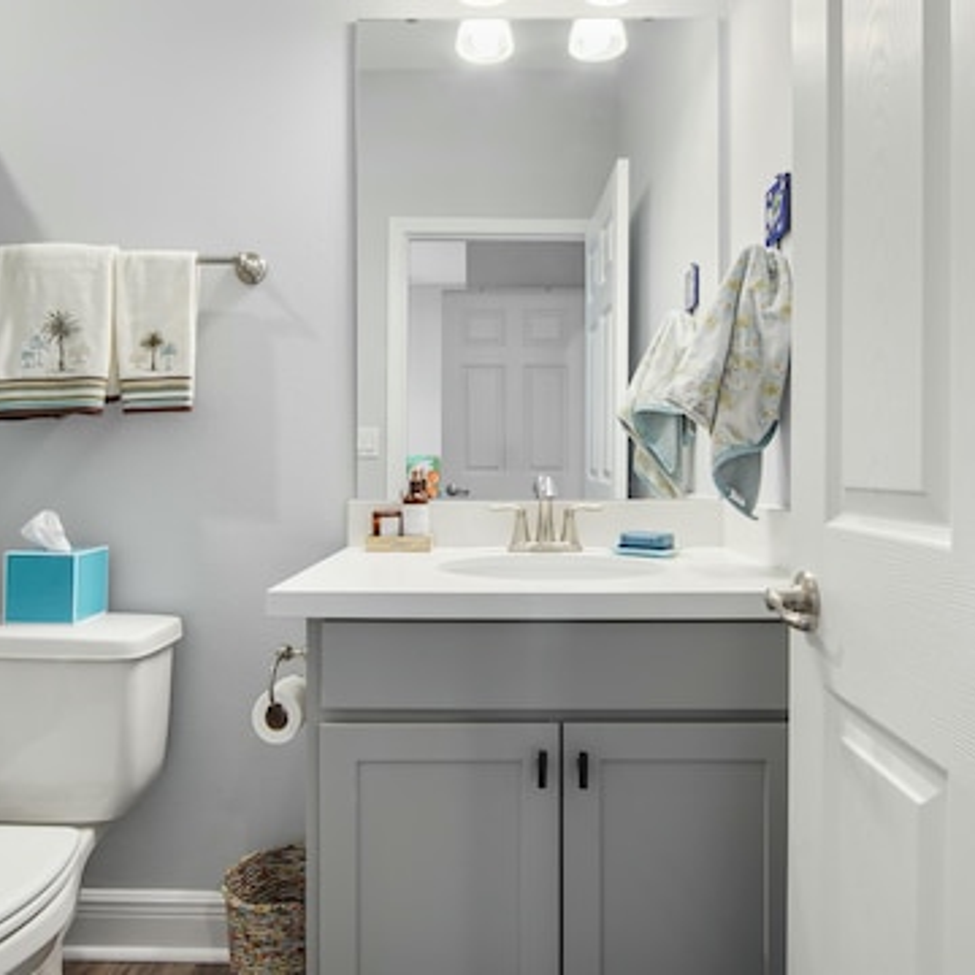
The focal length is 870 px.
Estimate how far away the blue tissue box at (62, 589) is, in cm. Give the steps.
Opposite edges: (3, 584), (110, 584)
Physical span ~ 20.7 cm
Apparent span = 110 - 3 = 107 px
Distance = focal length * physical span / apparent span = 870 * 20.7 / 107 = 168.3 cm
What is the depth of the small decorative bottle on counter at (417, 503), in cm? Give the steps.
Opposite edges: (415, 469), (416, 537)
Physical span ~ 14.3 cm
Apparent span = sqrt((416 - 415)**2 + (537 - 469)**2) = 68 px
Distance = focal length * physical span / apparent span = 870 * 14.3 / 68 = 183.0 cm
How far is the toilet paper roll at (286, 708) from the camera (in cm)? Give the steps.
Opposite edges: (282, 677), (282, 745)
Physical span ~ 12.1 cm
Apparent span = 745 - 677 = 68 px
Distance = focal length * physical span / apparent span = 870 * 12.1 / 68 = 154.8 cm
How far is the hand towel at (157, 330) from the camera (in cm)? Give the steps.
Opposite edges: (155, 250), (155, 411)
Physical span ~ 32.9 cm
Apparent span = 411 - 250 = 161 px
Distance = focal length * physical span / apparent span = 870 * 32.9 / 161 = 177.8 cm
